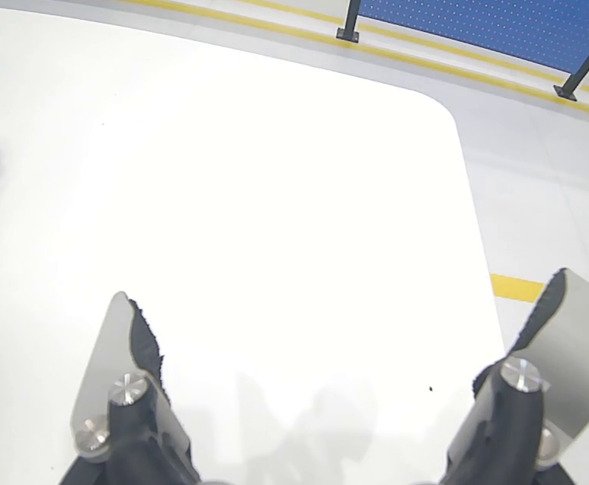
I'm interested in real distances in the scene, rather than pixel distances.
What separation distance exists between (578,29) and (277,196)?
260.5 centimetres

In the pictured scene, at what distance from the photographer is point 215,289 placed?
24.1cm

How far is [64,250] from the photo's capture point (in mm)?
248

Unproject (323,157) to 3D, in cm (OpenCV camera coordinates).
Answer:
(2.6, -7.5, 33.1)

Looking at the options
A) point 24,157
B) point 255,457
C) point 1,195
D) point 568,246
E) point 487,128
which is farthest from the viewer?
point 487,128

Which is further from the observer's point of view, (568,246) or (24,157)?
(568,246)

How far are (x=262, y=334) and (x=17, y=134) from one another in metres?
0.26

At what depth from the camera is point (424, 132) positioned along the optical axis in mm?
376

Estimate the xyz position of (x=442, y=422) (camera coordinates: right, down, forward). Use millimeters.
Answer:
(86, 105, 198)

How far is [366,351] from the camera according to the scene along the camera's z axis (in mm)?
223

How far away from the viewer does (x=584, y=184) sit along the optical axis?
1.66 meters

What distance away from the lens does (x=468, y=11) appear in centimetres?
205.3

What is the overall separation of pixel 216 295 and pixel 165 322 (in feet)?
0.11

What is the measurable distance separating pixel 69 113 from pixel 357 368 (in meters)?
0.32

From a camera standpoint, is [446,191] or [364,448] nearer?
[364,448]

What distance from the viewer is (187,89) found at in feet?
1.22

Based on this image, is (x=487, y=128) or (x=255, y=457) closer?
(x=255, y=457)

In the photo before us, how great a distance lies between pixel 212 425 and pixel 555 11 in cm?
266.8

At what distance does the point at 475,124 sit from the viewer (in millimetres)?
1840

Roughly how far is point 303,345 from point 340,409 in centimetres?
4.4

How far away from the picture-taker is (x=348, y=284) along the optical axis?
25.3 centimetres

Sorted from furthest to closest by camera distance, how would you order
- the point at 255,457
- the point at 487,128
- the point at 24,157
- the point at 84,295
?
the point at 487,128
the point at 24,157
the point at 84,295
the point at 255,457

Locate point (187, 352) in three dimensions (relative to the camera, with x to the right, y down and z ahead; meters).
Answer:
(-0.062, 0.064, 0.213)
